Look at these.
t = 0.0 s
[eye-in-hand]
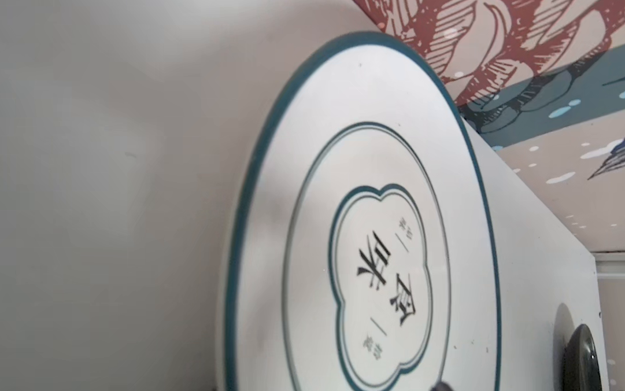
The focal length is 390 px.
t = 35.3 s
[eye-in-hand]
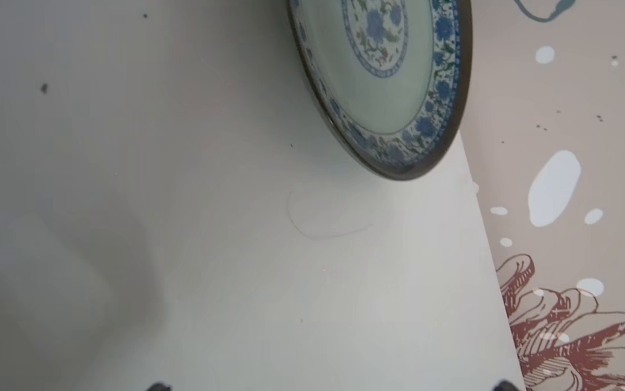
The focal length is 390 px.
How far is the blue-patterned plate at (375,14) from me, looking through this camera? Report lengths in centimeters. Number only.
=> 18.6
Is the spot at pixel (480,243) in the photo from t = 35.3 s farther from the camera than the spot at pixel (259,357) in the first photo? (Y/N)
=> Y
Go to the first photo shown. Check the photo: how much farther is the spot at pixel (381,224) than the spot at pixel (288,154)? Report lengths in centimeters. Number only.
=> 4.3
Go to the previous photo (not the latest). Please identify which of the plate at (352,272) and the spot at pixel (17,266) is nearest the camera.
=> spot at pixel (17,266)
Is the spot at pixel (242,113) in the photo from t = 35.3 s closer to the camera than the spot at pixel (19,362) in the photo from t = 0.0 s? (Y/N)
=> N
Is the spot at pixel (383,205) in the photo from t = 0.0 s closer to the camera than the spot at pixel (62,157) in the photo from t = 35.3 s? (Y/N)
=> N
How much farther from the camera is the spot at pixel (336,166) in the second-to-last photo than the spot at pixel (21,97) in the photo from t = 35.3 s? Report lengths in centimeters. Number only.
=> 4.2
